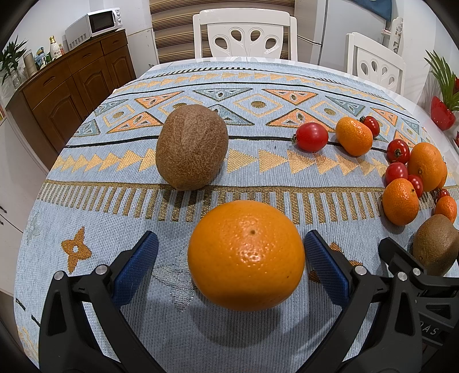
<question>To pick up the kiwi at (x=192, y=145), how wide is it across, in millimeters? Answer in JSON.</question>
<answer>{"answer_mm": 45}</answer>
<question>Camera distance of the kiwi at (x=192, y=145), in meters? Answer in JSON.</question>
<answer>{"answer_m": 0.100}</answer>
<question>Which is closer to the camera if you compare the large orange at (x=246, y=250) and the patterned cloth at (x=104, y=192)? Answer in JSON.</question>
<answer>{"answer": "large orange"}</answer>
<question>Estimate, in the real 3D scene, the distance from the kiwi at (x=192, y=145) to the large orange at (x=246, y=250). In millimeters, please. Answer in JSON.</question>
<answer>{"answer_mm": 67}</answer>
